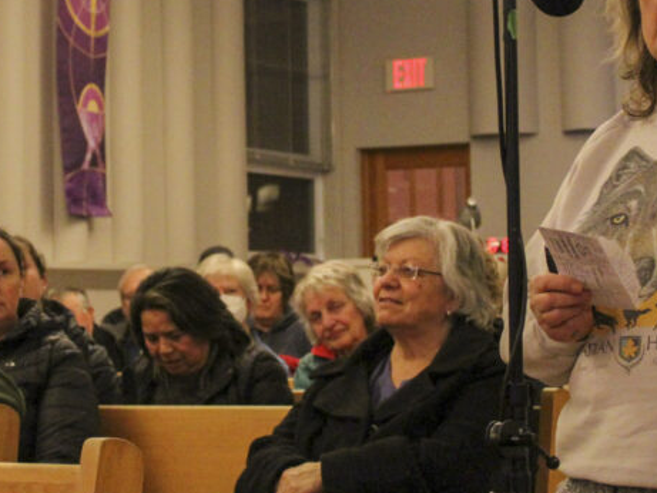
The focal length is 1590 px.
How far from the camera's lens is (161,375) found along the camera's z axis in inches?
177

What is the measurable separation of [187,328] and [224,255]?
2.16m

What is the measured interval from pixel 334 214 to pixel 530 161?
64.3 inches

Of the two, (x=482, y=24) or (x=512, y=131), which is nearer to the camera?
(x=512, y=131)

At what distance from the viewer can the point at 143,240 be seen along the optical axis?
1011 centimetres

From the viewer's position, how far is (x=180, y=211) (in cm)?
1036

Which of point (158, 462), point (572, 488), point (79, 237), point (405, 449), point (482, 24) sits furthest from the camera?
point (482, 24)

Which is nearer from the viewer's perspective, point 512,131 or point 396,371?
point 512,131

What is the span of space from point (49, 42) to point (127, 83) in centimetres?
65

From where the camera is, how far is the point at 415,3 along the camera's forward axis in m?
11.9

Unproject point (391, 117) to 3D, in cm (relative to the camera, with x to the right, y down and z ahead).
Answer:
(47, -96, 1192)

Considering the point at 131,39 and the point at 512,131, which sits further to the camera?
the point at 131,39

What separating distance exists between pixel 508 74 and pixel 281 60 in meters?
9.99

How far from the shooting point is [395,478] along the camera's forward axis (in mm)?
2958

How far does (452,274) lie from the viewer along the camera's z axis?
11.0ft

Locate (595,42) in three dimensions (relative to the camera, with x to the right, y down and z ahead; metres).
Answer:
(1.82, -1.40, 10.99)

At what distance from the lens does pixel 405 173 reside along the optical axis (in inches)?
474

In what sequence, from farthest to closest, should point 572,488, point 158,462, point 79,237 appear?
point 79,237 > point 158,462 > point 572,488

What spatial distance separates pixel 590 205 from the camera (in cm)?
178

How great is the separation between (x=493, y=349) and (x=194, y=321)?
1380 millimetres

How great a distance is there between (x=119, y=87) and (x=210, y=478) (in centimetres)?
655

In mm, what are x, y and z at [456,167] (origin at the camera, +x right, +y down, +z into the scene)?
(943, -584, 11804)

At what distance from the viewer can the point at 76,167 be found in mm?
9426
